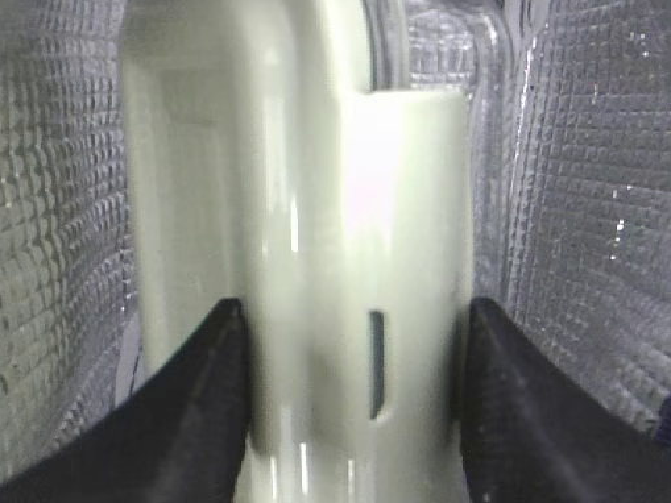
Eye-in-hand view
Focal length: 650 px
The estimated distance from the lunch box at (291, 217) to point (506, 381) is 39 mm.
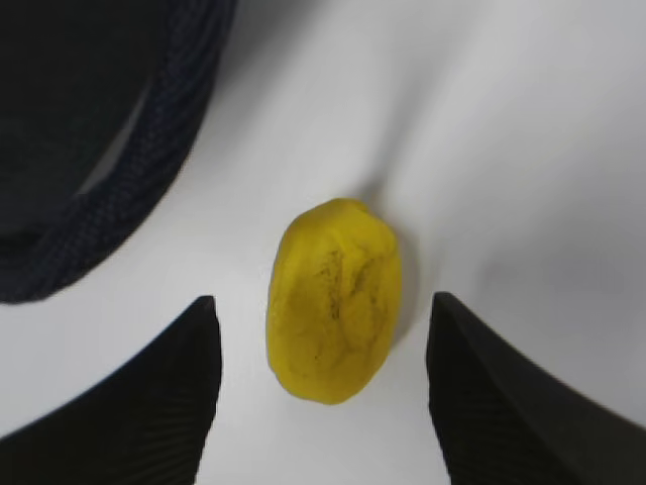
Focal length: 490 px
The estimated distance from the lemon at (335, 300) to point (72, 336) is 137 mm.
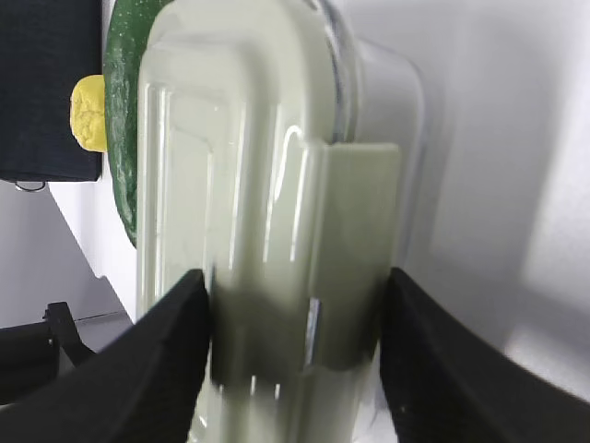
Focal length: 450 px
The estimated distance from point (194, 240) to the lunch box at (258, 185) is 38 mm.
